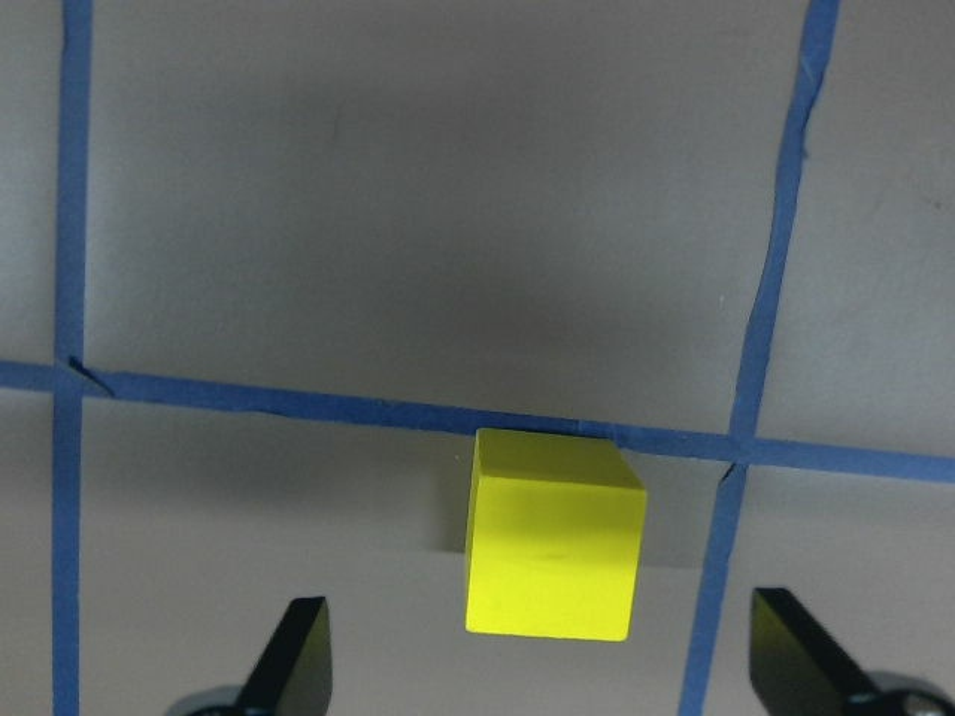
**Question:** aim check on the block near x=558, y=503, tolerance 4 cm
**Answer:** Yes.

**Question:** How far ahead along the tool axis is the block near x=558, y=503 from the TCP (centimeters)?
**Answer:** Close to 4.2 cm.

